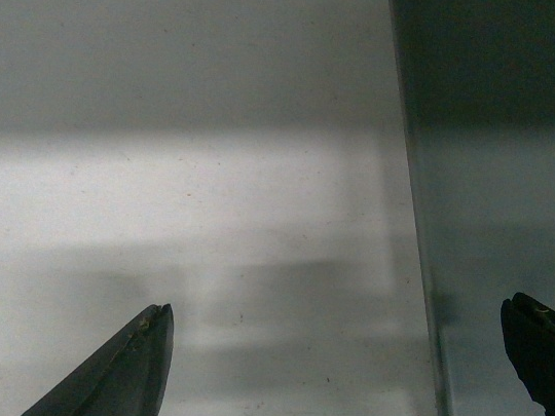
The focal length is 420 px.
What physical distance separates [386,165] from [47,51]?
113 millimetres

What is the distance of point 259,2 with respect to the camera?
0.470ft

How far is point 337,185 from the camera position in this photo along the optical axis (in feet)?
0.412

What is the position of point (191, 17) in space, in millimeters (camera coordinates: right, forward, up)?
(-28, 141, 63)

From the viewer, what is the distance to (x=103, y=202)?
0.122 m

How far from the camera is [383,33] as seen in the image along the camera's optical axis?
0.461ft

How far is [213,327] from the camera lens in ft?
0.366

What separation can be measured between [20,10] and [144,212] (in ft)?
0.268

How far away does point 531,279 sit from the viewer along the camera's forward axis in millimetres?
112

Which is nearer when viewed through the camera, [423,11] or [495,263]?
[495,263]

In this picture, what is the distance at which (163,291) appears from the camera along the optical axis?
0.374 feet

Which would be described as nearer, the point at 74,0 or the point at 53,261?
the point at 53,261

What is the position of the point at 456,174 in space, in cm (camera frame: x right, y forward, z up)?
(5.4, 12.4, 1.0)

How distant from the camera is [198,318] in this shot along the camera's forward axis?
0.112 metres

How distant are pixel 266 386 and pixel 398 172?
2.88 inches

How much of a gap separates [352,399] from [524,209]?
0.244ft

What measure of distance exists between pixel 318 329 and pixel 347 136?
60 millimetres

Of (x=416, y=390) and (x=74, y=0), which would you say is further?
(x=74, y=0)

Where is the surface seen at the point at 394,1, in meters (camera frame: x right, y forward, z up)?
(0.040, 0.143, 0.071)

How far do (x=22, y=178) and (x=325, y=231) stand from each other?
89mm

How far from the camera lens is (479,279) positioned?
0.113 meters
